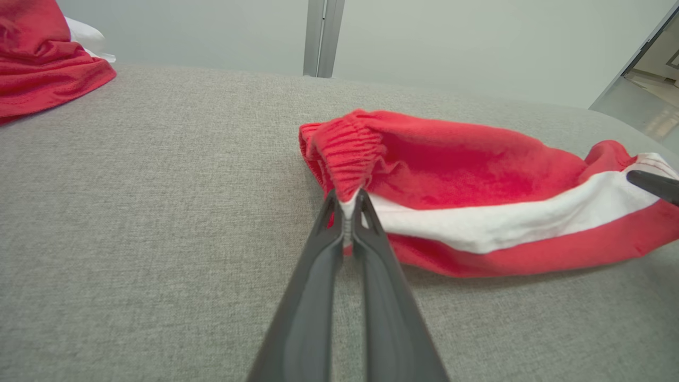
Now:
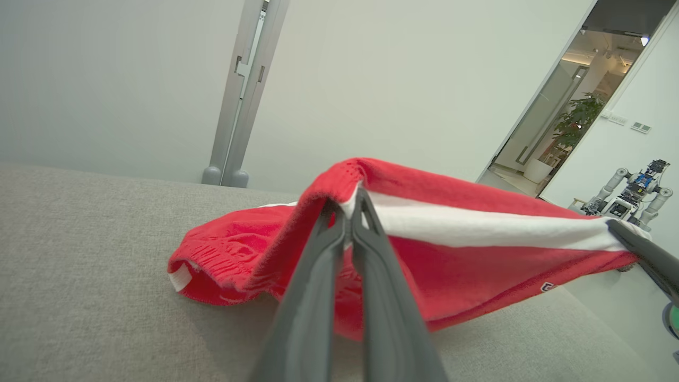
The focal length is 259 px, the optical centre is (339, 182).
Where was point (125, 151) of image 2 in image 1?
[229, 66]
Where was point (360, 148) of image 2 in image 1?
[463, 38]
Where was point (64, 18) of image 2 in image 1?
out of view
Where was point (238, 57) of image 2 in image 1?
out of view
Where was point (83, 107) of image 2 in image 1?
[188, 24]
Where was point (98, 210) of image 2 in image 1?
[221, 87]
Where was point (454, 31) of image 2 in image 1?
out of view
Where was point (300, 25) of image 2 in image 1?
out of view
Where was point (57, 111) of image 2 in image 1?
[169, 31]
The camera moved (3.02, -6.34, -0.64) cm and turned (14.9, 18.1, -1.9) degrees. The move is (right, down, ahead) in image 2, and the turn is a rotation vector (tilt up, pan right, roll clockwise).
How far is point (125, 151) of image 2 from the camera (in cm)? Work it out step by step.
Same point in image 1: (229, 66)
Lens distortion: small
Without the rotation = (229, 66) rotated by (-14.9, -18.1, 1.9) degrees = (133, 120)
Shift in y = 120 - 151 = -31 px
Pixels from centre = 120 - 182 = -62 px
Depth = (focal length * move down - pixels from centre * move ahead) / shift = (259 * (-6.34) - (-62) * (-0.64)) / (-31) = (-1642.06 - 39.68) / (-31) = -1681.74 / (-31) = 54.2 cm
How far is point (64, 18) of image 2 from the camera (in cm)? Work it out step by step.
Same point in image 1: out of view, so can't triangulate
Depth: about 39.3 cm
